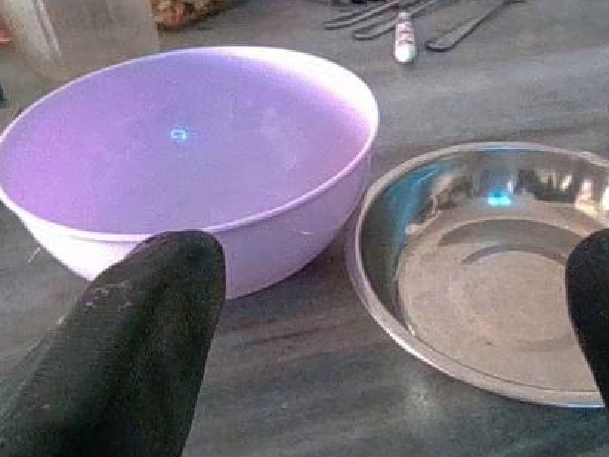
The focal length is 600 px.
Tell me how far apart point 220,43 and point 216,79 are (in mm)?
182

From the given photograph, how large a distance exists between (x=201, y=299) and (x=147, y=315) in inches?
0.77

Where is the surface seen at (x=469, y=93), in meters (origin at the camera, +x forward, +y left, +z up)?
(0.360, -0.102, 0.084)

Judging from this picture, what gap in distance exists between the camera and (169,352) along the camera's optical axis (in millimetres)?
77

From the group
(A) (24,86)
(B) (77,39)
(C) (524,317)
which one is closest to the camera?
(C) (524,317)

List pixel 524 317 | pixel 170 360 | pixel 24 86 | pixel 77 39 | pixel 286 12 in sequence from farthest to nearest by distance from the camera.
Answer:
pixel 286 12 → pixel 24 86 → pixel 77 39 → pixel 524 317 → pixel 170 360

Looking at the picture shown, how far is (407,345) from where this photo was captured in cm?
17.9

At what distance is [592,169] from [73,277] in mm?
224

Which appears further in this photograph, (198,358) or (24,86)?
(24,86)

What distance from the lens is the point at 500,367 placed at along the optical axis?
0.650 feet

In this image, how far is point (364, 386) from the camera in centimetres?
20.0

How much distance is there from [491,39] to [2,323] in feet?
1.180

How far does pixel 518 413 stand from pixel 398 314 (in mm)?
52

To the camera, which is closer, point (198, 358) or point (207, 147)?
point (198, 358)

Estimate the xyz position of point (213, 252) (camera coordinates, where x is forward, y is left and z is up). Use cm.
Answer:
(9.8, 1.5, -0.4)

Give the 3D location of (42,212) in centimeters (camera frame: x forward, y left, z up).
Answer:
(21.1, 9.0, 0.6)

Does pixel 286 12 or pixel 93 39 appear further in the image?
pixel 286 12

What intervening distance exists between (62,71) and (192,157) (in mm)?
148

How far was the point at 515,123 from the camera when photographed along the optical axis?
328 mm

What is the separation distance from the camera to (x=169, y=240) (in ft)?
0.303

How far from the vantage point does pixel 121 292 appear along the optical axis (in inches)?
2.95

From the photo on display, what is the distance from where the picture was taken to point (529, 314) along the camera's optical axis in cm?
21.6

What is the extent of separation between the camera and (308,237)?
20.3cm
